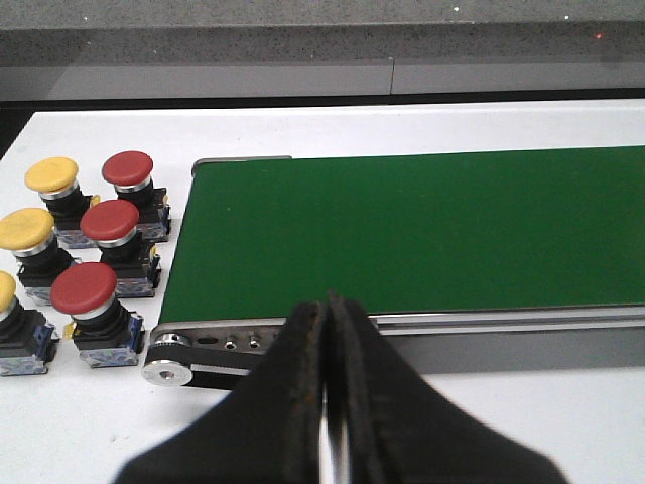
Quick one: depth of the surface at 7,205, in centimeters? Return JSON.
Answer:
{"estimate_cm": 46.7}
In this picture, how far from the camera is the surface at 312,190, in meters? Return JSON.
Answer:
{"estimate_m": 0.370}
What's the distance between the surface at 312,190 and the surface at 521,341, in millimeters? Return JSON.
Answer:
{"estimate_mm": 177}
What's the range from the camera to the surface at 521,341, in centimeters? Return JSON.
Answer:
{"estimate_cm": 32.6}
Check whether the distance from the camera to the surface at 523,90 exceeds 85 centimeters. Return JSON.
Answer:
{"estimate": false}
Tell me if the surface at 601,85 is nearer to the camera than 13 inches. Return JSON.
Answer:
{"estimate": false}
